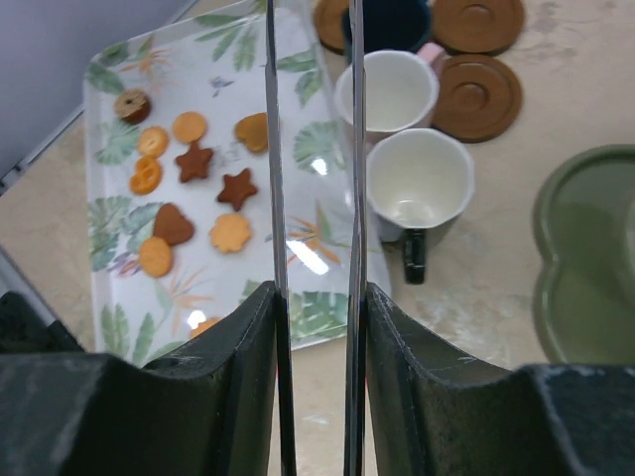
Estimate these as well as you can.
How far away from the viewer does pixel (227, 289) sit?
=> 40.4 centimetres from the camera.
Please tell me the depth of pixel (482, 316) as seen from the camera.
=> Around 36.5 centimetres.
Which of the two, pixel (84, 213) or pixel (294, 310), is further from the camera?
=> My answer is pixel (84, 213).
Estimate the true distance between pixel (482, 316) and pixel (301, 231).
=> Estimated: 19.6 centimetres.
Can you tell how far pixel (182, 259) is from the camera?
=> Roughly 42.1 centimetres.
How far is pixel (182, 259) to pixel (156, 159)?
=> Estimated: 13.3 centimetres.
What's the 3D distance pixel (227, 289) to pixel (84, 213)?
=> My estimate is 21.6 centimetres.
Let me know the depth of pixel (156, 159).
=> Its depth is about 46.3 centimetres.
